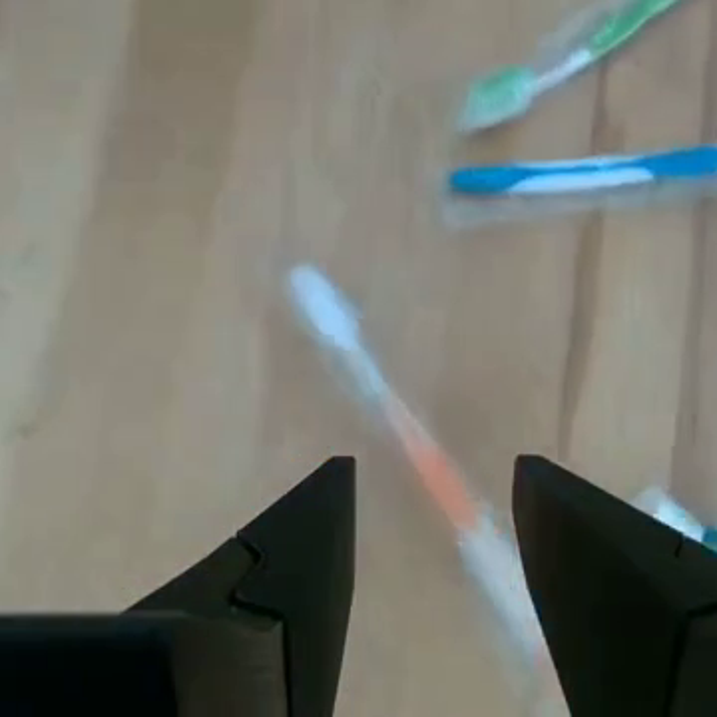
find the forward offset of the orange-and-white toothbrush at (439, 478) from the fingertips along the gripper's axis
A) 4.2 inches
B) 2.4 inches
A) 4.2 inches
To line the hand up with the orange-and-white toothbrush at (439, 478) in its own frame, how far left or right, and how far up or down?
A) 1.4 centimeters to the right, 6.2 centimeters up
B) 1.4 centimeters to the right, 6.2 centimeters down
B) 1.4 centimeters to the right, 6.2 centimeters down
